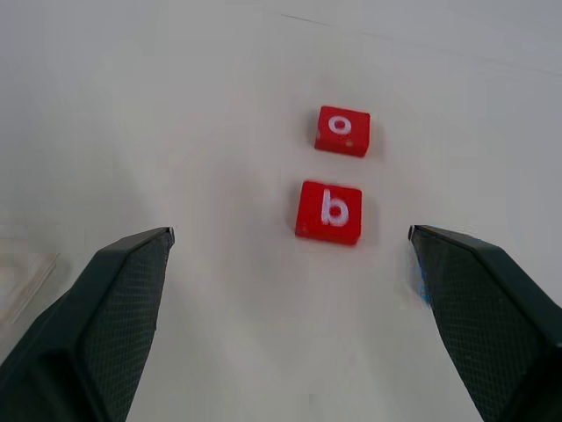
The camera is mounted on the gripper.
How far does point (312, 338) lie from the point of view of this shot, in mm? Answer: Roughly 163 mm from the viewpoint.
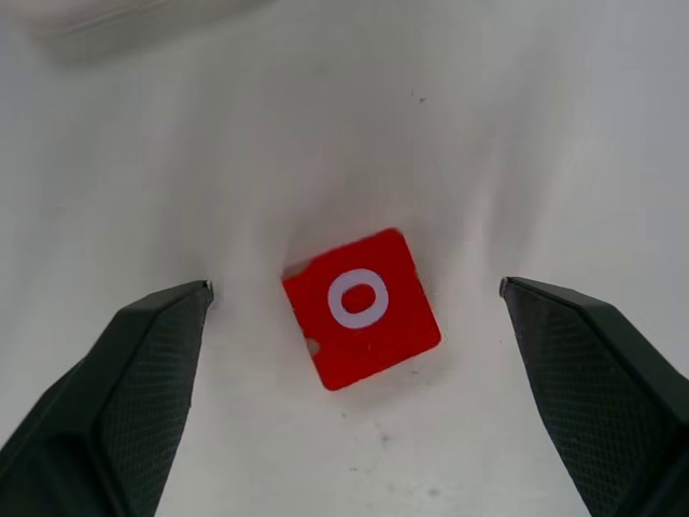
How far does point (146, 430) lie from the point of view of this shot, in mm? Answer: Roughly 68 mm from the viewpoint.
